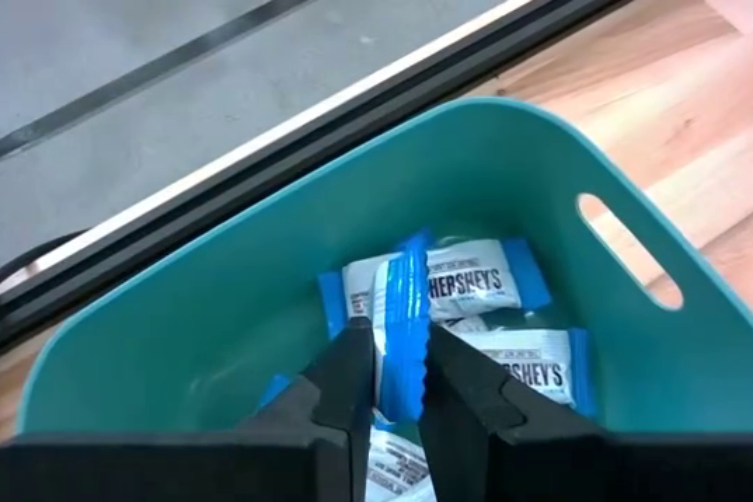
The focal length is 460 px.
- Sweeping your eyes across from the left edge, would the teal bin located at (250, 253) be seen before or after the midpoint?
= before
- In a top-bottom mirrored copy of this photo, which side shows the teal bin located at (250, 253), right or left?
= left
